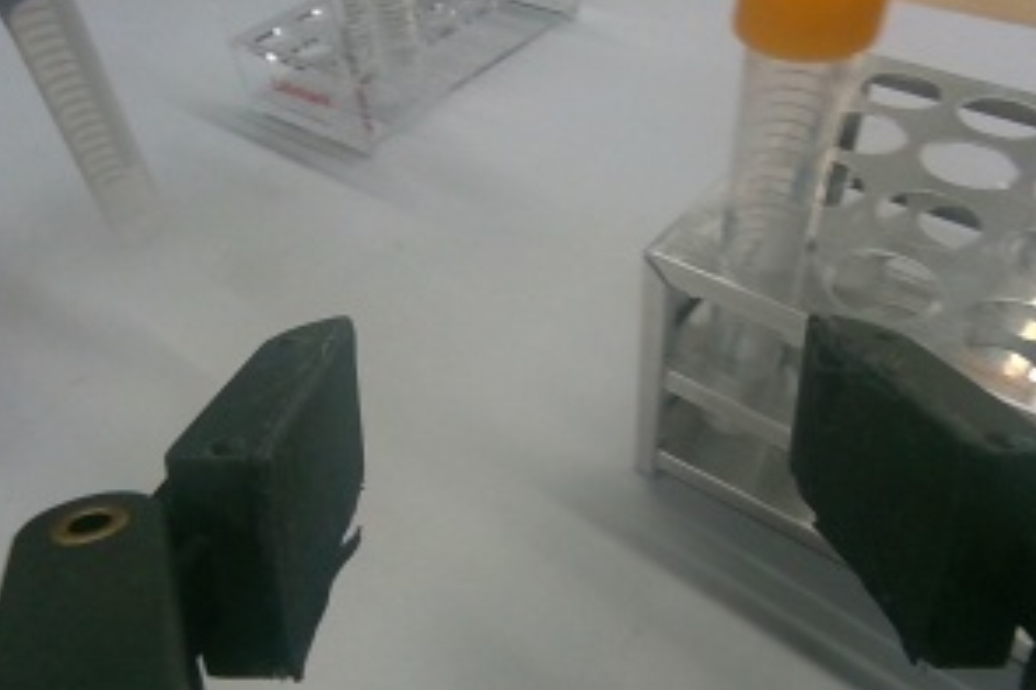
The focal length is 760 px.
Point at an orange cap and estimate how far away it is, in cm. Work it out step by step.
Position in the image: (810, 1)
Opposite edges: (736, 8), (883, 8)
Size in the image = 883 - 736 = 147 px
Real size ≈ 1.9 cm
Distance from the camera = focal length · real size / size in the image = 760 · 1.9 / 147 = 9.8 cm
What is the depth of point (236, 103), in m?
0.353
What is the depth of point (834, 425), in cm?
9.3
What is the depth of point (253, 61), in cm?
32.7
